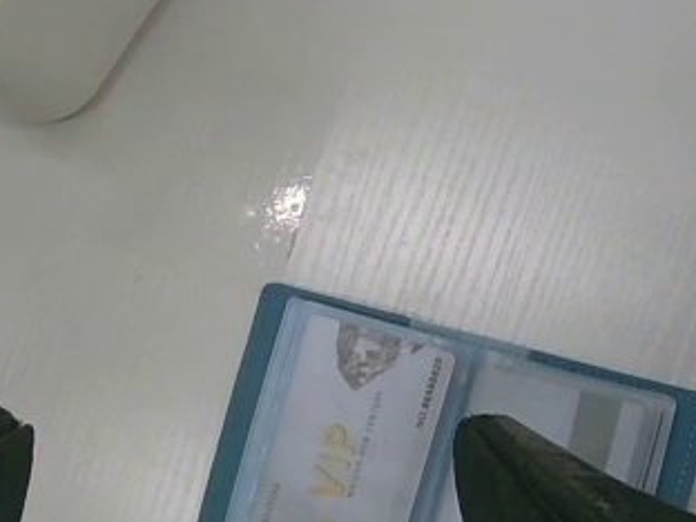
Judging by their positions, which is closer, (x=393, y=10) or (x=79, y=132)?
(x=393, y=10)

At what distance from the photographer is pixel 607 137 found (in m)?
0.31

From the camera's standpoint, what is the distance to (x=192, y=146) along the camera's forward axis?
13.84 inches

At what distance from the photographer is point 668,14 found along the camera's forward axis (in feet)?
1.02

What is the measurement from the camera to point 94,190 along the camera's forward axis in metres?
0.36

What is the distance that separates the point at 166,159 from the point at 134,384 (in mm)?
92

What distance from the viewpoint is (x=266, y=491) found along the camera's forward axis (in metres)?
0.31

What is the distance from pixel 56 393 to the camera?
1.143ft

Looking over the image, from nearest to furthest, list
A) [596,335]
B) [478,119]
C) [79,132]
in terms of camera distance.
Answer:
[596,335], [478,119], [79,132]

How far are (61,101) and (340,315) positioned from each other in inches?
5.58

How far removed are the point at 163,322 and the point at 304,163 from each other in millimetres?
83

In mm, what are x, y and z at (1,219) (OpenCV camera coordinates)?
(-151, -18, 370)

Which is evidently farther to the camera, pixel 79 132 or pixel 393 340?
pixel 79 132

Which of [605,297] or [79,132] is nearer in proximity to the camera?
[605,297]

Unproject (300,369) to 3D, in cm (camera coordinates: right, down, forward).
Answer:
(-1.8, 3.9, 31.5)

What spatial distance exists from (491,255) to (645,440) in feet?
0.26

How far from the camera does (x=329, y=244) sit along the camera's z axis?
330 mm

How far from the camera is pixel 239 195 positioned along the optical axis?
1.124ft

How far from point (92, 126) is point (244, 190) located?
0.08 metres

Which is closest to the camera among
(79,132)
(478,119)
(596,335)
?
(596,335)

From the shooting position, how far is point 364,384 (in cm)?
30.6

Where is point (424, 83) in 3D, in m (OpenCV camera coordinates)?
(0.027, -0.065, 0.331)

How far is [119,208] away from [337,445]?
0.14 m
